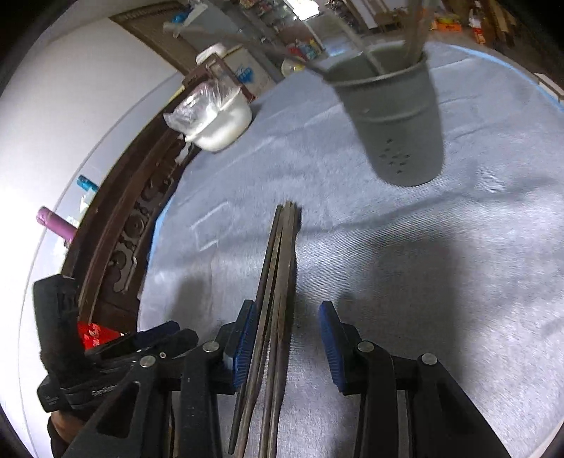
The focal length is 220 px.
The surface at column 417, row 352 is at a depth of 4.0 in.
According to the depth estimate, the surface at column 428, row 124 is 4.1 in from the camera.
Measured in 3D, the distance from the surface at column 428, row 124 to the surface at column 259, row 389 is 8.9 in.
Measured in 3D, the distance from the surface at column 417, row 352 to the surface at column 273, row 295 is 4.6 in.
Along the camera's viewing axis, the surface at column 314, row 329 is 5.9 in out.
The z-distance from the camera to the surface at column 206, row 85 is 13.6 in.
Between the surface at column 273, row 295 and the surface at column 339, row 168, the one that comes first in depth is the surface at column 273, row 295.
